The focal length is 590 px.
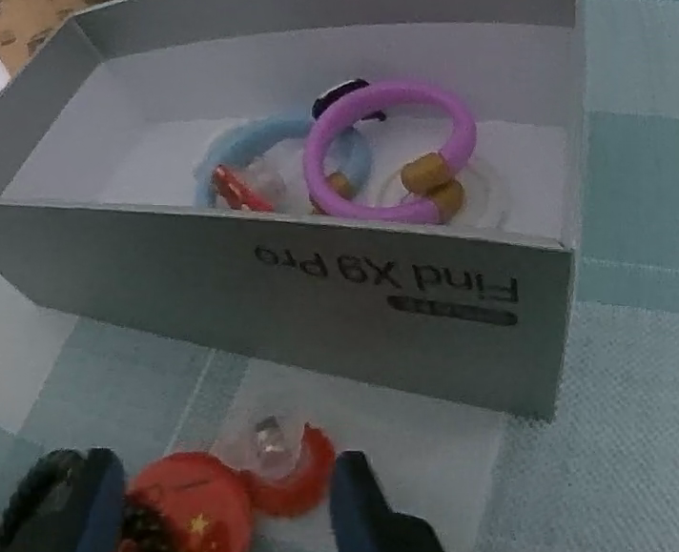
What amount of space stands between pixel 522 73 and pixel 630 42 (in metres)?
0.07

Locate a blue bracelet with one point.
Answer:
[262,138]

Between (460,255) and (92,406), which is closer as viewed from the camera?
(460,255)

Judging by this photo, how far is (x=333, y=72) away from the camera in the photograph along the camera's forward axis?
186 millimetres

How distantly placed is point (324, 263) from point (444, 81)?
0.321ft

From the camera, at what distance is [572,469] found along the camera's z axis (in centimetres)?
11.8

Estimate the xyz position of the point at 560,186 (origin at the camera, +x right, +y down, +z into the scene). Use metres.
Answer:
(0.064, -0.026, 0.159)

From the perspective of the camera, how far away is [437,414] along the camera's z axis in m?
0.14

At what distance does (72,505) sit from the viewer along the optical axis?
8.6cm

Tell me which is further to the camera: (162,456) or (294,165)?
(294,165)

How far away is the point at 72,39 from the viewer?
0.20 metres

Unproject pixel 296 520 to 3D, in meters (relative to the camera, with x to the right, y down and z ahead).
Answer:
(-0.009, 0.057, 0.129)

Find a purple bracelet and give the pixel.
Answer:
[391, 148]

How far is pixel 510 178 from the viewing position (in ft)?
0.54

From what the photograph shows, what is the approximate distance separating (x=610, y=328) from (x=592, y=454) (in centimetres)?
3.2

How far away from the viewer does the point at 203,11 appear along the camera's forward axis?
18.1cm

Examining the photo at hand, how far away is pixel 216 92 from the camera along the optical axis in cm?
21.1

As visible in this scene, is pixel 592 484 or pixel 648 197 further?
pixel 648 197

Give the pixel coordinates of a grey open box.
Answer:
[405,276]

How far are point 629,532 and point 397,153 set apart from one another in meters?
0.13
